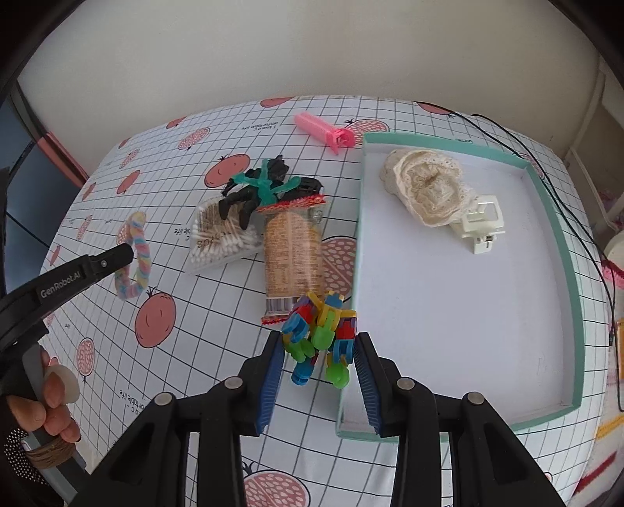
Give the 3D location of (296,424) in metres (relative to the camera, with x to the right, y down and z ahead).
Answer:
(-0.015, 0.116, 0.160)

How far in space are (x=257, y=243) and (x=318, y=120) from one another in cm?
19.5

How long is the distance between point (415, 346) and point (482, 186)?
0.202m

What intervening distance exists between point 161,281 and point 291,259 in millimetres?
175

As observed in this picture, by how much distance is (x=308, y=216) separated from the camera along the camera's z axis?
17.8 centimetres

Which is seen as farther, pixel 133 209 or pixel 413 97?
pixel 413 97

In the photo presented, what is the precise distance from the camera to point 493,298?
0.168 meters

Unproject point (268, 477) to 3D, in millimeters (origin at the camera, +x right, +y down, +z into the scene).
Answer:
(-39, 166, 143)

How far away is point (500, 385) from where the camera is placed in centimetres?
13.9

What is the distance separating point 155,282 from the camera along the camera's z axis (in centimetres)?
23.9

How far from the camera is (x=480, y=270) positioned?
0.181 meters

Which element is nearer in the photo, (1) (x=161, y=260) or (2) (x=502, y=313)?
(2) (x=502, y=313)

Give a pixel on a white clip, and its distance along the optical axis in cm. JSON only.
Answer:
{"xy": [482, 222], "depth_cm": 17.2}

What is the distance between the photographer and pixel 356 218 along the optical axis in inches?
8.90

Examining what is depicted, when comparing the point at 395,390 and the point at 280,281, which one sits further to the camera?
the point at 280,281

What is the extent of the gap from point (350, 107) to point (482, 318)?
356 millimetres

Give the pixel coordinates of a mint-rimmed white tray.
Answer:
(558, 235)

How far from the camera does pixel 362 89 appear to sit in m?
0.374

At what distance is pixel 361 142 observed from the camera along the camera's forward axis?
274 millimetres
